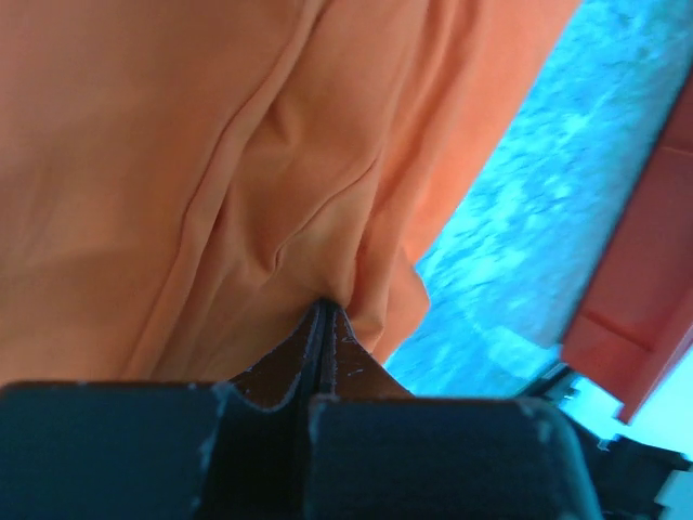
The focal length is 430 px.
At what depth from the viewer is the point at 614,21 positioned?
0.190m

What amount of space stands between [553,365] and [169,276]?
0.414 meters

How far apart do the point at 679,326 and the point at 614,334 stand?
5.0 centimetres

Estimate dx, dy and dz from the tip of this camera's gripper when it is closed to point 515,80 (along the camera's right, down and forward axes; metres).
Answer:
(0.069, -0.085, 0.007)

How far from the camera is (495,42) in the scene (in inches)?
5.53

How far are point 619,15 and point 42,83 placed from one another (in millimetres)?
227

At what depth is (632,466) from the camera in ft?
1.131

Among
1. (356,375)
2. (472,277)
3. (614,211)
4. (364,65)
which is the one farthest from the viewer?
(614,211)

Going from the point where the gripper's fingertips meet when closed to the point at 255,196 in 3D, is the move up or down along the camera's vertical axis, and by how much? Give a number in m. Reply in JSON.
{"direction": "up", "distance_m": 0.036}

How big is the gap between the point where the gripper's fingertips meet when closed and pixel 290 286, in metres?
0.019

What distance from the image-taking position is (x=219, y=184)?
0.353 feet

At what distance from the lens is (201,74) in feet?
0.310

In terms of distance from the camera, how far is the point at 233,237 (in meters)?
0.119

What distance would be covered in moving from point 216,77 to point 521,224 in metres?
0.180

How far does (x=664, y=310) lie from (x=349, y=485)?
0.361m

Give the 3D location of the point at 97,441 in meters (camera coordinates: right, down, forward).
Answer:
(-0.018, 0.013, 0.031)

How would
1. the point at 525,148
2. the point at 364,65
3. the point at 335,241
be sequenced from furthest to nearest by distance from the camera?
the point at 525,148 > the point at 335,241 > the point at 364,65

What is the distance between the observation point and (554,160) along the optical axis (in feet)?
0.709

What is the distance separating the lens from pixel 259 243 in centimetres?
12.5

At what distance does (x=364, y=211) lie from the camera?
0.445 feet

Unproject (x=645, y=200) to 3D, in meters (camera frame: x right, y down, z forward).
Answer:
(0.221, -0.045, 0.307)

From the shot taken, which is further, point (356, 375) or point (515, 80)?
point (515, 80)

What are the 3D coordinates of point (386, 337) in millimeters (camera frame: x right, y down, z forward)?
(17, 30, 173)

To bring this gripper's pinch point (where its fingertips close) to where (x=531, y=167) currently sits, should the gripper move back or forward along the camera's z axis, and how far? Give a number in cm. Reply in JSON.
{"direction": "forward", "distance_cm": 5.4}

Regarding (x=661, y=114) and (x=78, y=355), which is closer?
(x=78, y=355)

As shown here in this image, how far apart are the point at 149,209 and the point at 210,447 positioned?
0.079 m

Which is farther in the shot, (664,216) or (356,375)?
(664,216)
